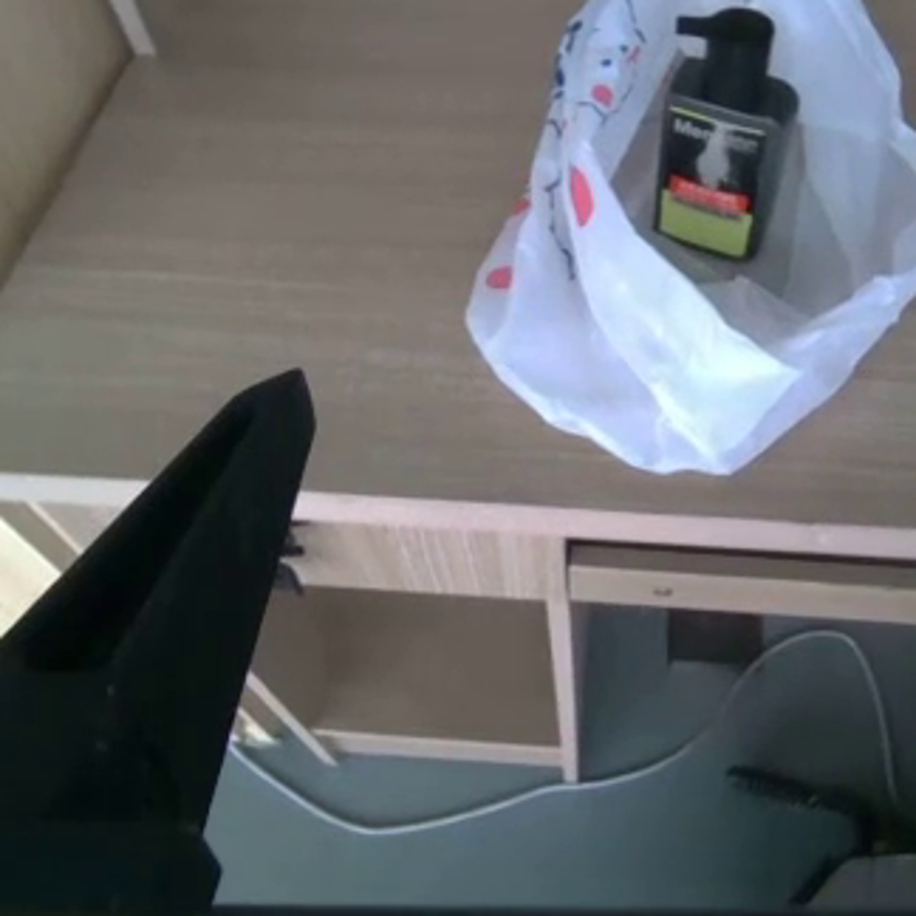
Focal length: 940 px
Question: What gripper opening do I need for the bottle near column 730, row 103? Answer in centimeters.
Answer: around 6.1 centimeters

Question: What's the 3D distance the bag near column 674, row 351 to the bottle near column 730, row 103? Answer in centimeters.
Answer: around 13.7 centimeters

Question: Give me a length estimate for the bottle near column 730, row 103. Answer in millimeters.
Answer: around 129 millimeters

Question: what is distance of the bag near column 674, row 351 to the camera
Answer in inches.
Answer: around 15.5 inches

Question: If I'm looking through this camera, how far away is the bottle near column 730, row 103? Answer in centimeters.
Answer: around 44.3 centimeters

